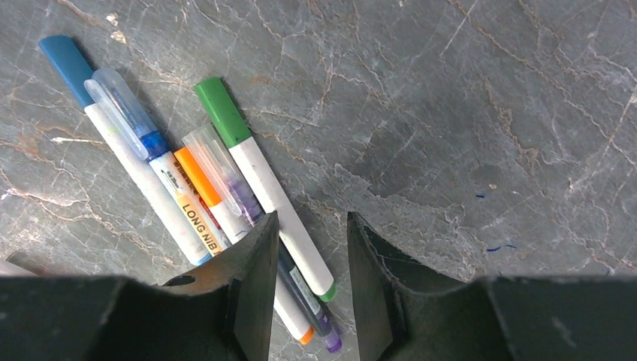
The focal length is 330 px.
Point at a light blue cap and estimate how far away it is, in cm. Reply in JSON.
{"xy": [67, 59], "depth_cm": 13.6}
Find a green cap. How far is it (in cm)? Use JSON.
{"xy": [228, 123], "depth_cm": 14.3}
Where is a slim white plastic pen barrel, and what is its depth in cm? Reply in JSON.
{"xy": [215, 99], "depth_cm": 14.0}
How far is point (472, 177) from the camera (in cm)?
15.7
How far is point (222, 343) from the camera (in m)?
0.061
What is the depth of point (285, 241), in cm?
16.3
